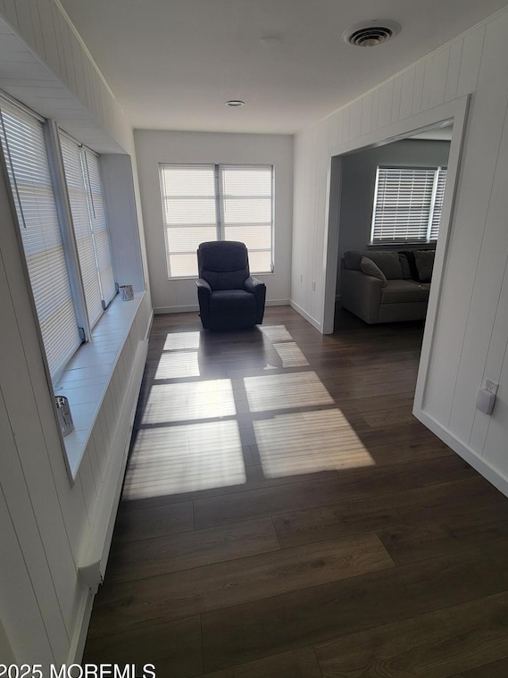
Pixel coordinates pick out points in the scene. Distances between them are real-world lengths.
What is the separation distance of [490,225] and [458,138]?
0.56m

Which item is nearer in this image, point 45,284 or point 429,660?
point 429,660

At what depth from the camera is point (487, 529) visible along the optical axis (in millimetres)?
1717

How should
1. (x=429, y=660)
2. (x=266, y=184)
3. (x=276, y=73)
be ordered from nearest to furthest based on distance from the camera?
(x=429, y=660) < (x=276, y=73) < (x=266, y=184)

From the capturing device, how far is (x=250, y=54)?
208 cm

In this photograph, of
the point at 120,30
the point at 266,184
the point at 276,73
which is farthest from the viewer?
the point at 266,184

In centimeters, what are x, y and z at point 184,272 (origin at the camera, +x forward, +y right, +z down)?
(516, -104, -101)

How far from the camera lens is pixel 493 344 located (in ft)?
6.18

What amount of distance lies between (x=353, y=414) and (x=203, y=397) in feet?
4.04

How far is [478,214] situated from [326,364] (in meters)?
1.95

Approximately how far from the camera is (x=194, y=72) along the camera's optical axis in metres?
2.39

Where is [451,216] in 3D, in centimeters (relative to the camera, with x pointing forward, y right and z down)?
(205, 120, -75)

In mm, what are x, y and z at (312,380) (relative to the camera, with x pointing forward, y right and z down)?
(3188, 539, 374)

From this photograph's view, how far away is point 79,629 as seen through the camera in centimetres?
130

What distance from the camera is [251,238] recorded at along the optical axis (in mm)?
5218

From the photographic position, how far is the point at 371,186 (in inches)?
206

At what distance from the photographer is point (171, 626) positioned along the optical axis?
4.51 ft

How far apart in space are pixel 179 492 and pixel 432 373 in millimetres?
1835

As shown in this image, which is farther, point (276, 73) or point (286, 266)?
point (286, 266)

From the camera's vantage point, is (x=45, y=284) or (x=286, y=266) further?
(x=286, y=266)

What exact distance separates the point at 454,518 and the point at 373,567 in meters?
0.55

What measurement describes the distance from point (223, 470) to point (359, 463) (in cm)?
85

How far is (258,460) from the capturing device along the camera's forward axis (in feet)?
7.30
